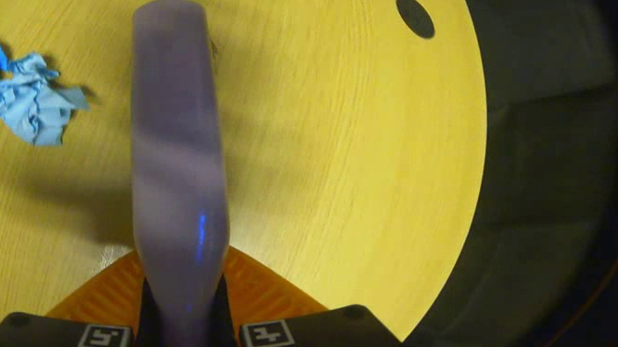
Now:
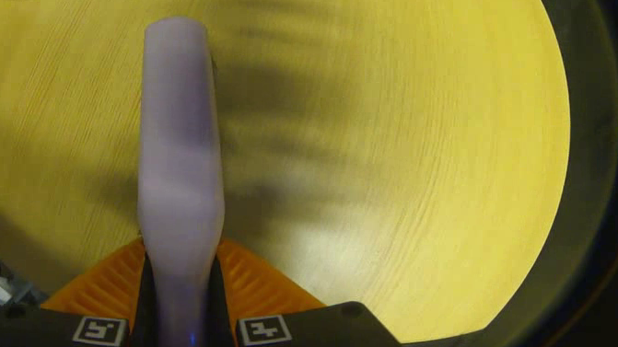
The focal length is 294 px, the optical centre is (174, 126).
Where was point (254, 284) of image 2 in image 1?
on the gripper
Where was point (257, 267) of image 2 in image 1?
on the gripper
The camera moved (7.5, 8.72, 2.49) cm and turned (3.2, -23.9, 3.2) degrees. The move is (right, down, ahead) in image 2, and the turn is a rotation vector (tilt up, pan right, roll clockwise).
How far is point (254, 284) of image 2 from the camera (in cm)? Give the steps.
Match in image 1: it moves with the camera, so can't triangulate
Estimated depth ≈ 9.4 cm
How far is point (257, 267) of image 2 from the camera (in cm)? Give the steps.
Match in image 1: it moves with the camera, so can't triangulate
Estimated depth ≈ 10.5 cm
